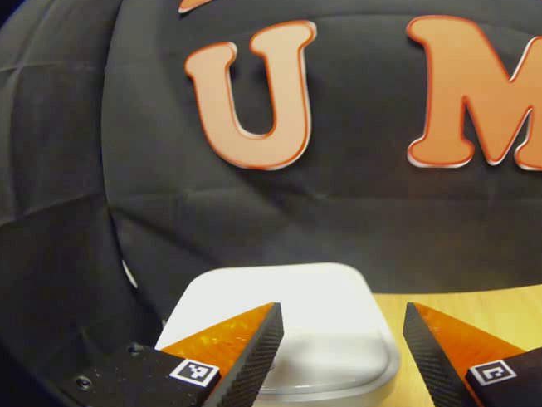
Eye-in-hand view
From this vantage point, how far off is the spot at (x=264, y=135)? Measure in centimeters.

Approximately 54.6 centimeters.

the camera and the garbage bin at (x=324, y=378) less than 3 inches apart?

No

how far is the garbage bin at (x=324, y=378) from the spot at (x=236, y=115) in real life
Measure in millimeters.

Just about 554 millimeters.

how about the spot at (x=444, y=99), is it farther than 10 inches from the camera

Yes

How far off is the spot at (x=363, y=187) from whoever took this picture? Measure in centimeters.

50.9 centimeters.

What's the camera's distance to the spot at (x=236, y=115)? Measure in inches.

Somewhere near 21.9 inches.

